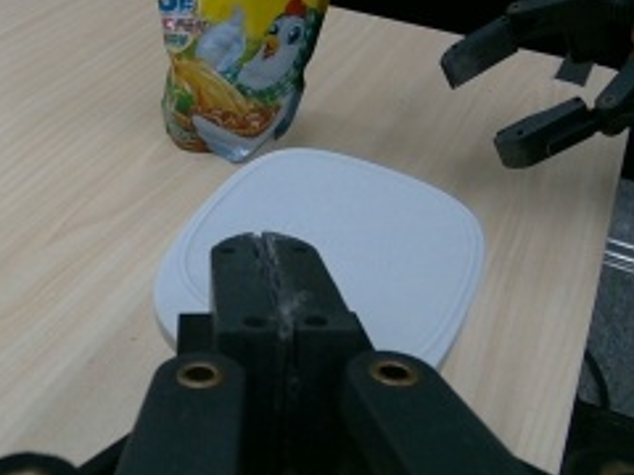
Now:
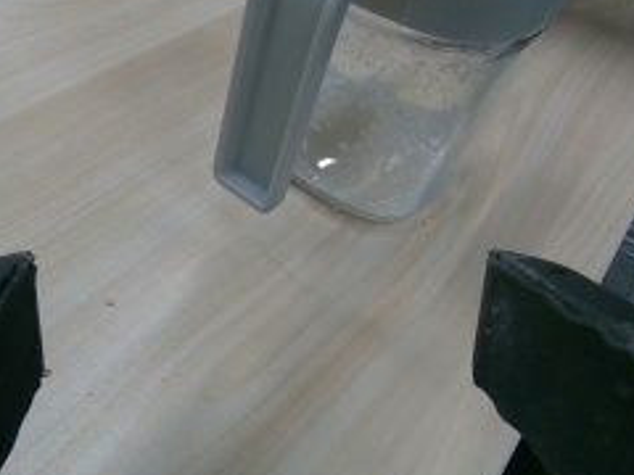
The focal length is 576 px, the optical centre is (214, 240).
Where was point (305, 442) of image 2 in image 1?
out of view
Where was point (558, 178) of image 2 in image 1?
[488, 416]
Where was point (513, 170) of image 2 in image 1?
hidden
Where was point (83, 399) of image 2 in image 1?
out of view
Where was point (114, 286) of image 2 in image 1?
out of view
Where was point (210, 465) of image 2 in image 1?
out of view
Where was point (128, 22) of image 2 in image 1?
[68, 323]
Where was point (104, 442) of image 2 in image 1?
out of view
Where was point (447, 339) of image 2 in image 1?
out of view
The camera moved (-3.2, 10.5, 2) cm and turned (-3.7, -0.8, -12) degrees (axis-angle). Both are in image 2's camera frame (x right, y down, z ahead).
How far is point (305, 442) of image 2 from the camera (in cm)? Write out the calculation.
In image 1: out of view, so can't triangulate
Estimated depth ≈ 14.2 cm
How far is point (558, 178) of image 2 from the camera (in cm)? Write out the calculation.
In image 1: (488, 416)
Lens distortion: small
With the camera's turn undone = (488, 416) rotated by (3.7, 0.8, 12) degrees = (454, 430)
Parallax in y = 430 − 178 = 252 px
Pixels from centre = 430 − 240 = 190 px
Depth = (focal length × move down − pixels from centre × move ahead) / parallax = (576 × 10.5 − 190 × 2) / 252 = (6048 − 380) / 252 = 5668 / 252 = 22.5 cm
